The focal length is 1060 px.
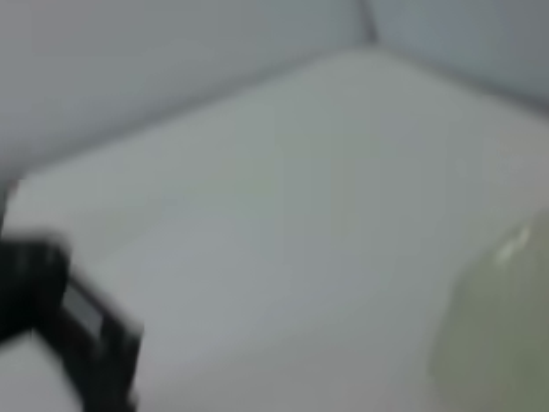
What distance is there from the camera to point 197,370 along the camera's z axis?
1.821ft

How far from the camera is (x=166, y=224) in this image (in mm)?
706

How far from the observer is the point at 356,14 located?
89.9cm

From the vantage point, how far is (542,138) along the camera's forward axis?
0.691 meters

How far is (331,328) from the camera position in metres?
0.561

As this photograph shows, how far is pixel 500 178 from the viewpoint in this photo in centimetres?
65.7

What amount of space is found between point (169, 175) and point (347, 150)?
0.432 ft

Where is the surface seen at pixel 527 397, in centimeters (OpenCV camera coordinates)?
(10.5, 7.9, 44.6)

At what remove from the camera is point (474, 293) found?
0.469 metres

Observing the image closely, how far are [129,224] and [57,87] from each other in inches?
6.41

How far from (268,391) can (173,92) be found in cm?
39.6

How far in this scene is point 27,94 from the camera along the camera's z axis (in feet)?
2.673

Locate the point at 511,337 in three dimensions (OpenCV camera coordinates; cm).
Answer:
(10.3, 5.7, 46.8)

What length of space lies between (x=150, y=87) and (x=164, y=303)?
11.16 inches

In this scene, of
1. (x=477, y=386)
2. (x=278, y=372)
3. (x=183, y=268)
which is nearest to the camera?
(x=477, y=386)

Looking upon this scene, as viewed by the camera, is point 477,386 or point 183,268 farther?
point 183,268

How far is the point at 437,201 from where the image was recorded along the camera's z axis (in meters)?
0.651

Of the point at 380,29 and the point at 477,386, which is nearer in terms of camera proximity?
the point at 477,386

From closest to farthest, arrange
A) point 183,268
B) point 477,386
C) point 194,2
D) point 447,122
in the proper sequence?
point 477,386 < point 183,268 < point 447,122 < point 194,2

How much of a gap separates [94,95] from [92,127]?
27 mm

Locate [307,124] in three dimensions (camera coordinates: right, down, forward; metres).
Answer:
(0.024, -0.061, 0.795)

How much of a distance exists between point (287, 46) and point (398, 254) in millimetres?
329

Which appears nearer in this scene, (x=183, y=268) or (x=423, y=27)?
(x=183, y=268)
